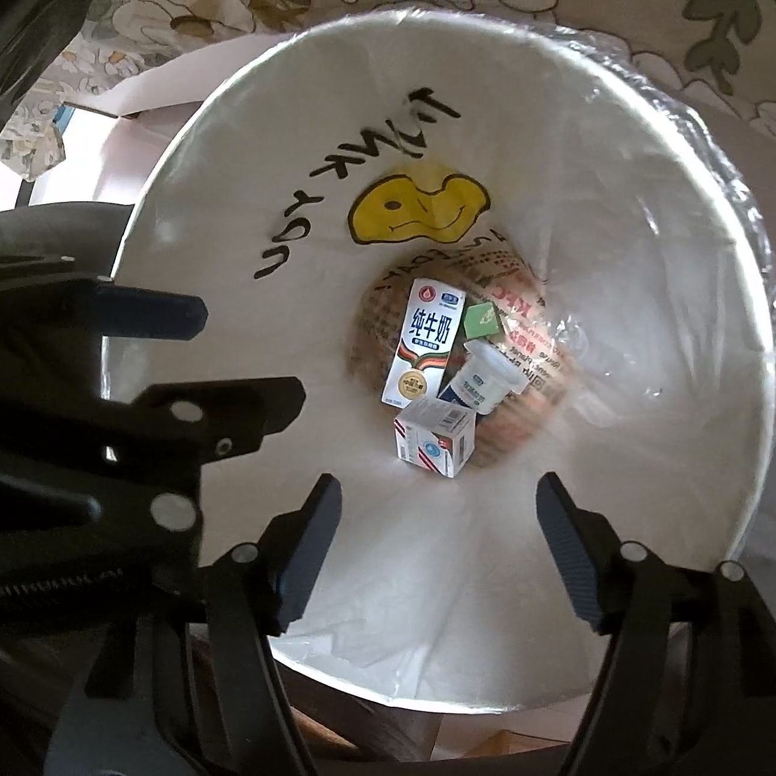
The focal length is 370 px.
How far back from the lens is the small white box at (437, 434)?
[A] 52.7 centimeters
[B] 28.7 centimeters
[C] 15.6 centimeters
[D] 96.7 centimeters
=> B
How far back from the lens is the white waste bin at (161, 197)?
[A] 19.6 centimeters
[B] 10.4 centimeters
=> B
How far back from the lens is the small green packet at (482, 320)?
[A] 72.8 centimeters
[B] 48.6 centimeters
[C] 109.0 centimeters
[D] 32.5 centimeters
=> D
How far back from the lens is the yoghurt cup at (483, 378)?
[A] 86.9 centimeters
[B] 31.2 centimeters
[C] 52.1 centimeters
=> B
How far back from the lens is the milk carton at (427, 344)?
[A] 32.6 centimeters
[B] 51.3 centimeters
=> A
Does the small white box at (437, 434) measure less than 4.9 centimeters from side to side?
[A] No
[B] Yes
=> A
